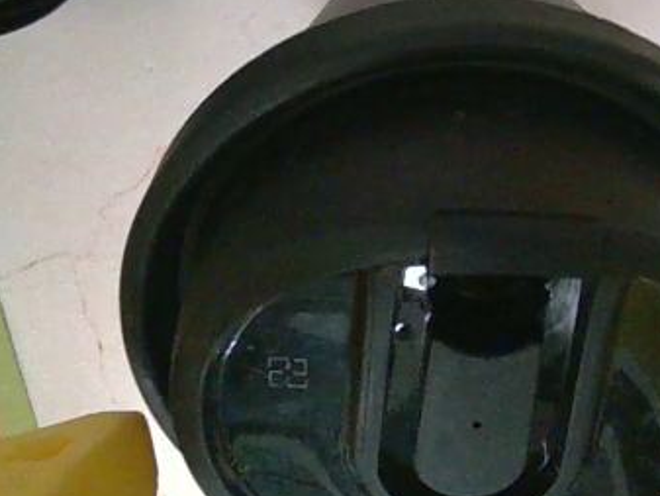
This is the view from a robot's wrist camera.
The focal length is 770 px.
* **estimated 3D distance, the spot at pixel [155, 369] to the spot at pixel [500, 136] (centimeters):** 5.5
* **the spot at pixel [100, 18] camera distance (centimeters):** 19.6
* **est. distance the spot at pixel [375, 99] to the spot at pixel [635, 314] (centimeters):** 3.6
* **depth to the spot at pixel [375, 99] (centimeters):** 8.2
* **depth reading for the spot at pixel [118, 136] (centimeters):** 21.5
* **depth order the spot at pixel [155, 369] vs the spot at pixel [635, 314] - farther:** spot at pixel [155, 369]
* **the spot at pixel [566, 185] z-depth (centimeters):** 7.2
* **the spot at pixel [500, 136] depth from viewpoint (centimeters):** 7.6
